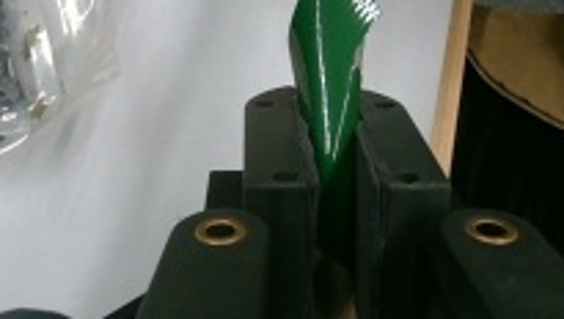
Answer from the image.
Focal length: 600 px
**Question:** Range to the point at (127, 213) in cm? Leave out the unit.
**Answer:** 24.9

**Question:** Can you tell if the point at (218, 4) is closer to the camera than the point at (207, 235)? Return a boolean.
**Answer:** False

**Question:** Range to the point at (364, 284) in cm? Leave out the unit.
**Answer:** 9.2

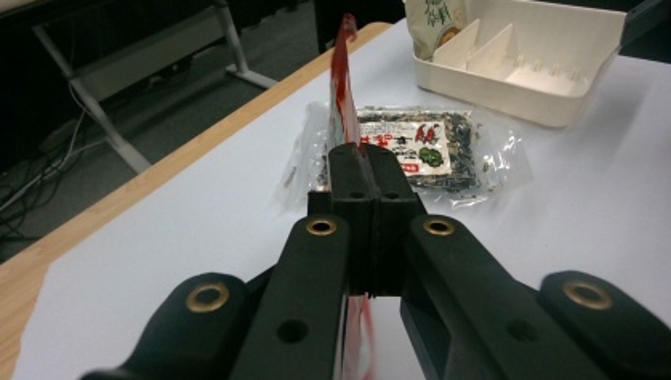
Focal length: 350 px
**Question:** Range to the point at (236, 77) in cm? Leave out the unit.
**Answer:** 203.2

**Question:** Can you tell if the point at (114, 69) is closer to the camera than the point at (538, 56)? Return a boolean.
**Answer:** False

**Question:** Range to the point at (394, 249) in cm? Leave out the unit.
**Answer:** 9.0

